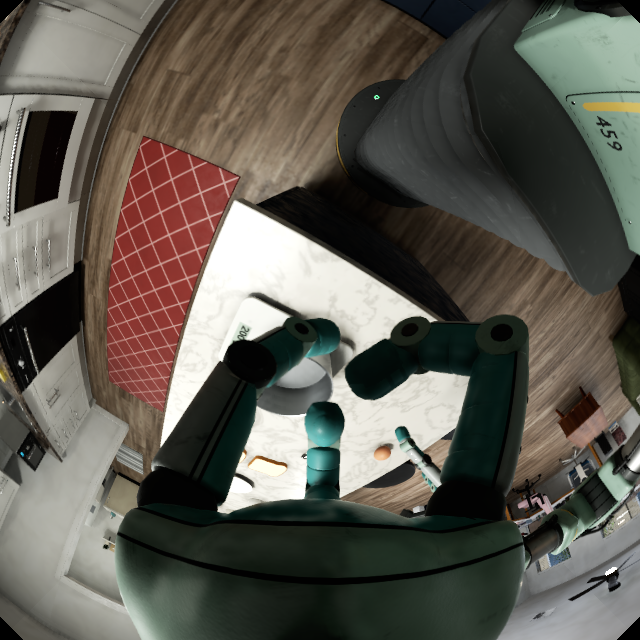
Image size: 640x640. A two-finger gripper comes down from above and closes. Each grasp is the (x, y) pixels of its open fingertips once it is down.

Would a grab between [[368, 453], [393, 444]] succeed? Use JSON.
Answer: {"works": true}

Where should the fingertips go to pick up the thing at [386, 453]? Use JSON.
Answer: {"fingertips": [[366, 452], [396, 446]]}

